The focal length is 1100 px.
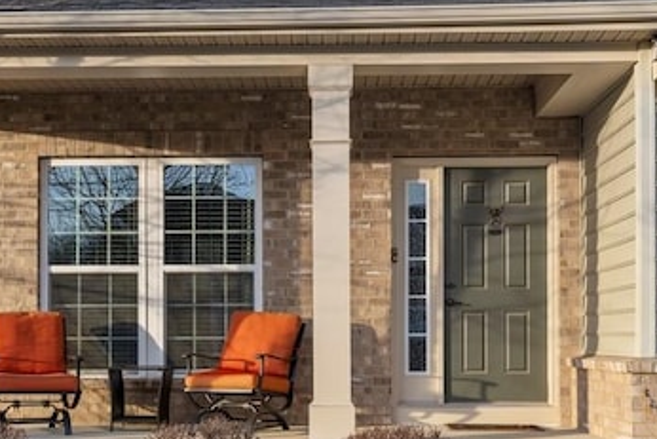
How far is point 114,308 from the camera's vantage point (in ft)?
27.2

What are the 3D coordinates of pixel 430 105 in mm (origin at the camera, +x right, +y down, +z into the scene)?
(751, -841, 8191)

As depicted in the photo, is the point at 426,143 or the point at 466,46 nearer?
the point at 466,46

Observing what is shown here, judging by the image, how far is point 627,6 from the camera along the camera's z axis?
636 cm

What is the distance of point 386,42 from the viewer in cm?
664

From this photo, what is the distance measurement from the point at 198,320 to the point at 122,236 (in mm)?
853

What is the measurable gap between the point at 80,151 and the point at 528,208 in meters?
3.37

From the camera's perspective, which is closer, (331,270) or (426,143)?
(331,270)

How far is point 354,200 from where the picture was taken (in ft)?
26.8

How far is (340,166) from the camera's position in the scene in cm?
656

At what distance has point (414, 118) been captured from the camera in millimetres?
8187

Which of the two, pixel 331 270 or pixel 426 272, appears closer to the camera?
pixel 331 270

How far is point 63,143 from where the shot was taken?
8.27 meters

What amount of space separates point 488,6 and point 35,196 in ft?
12.4

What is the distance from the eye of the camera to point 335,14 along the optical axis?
644cm

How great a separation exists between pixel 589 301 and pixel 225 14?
10.9 feet

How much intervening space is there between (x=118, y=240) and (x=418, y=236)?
7.41ft

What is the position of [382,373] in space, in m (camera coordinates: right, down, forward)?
(0.40, 1.13, 8.05)

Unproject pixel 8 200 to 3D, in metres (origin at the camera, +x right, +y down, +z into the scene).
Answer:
(-2.40, -0.14, 8.24)

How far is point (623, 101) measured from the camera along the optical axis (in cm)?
707

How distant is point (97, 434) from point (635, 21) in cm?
430
